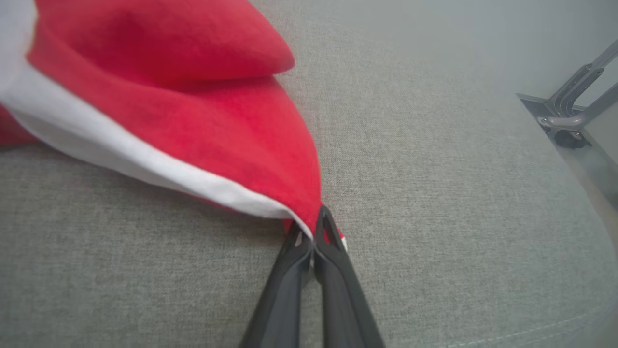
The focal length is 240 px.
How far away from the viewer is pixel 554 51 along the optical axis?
69.4 centimetres

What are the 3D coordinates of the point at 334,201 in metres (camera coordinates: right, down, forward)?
(0.013, 0.003, 0.116)

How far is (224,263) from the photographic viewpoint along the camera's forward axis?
9.7 centimetres

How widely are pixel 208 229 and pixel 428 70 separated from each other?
0.660ft

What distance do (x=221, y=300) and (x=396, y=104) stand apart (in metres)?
0.152

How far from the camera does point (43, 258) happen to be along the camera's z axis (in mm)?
86

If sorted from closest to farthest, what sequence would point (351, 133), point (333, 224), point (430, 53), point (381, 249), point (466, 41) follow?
point (333, 224), point (381, 249), point (351, 133), point (430, 53), point (466, 41)

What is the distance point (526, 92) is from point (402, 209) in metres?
1.082

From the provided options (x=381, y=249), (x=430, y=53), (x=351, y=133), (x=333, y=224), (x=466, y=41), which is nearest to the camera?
(x=333, y=224)

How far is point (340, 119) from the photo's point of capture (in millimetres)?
142

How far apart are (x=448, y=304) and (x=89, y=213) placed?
15.9 centimetres

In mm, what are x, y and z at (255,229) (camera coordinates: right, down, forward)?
(-24, 16, 107)

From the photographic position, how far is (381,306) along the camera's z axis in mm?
100

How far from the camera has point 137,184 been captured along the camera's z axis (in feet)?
0.343

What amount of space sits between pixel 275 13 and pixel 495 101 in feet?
0.634

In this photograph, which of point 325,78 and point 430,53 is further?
point 430,53

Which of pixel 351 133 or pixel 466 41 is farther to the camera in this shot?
pixel 466 41

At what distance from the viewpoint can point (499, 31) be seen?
0.657 m

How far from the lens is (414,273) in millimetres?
108

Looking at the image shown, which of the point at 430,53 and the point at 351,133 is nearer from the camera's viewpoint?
the point at 351,133

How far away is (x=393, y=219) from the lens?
0.118 m

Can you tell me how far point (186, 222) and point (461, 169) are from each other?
15.5 cm

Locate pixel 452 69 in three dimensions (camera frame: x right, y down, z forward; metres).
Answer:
(0.122, -0.106, 0.199)
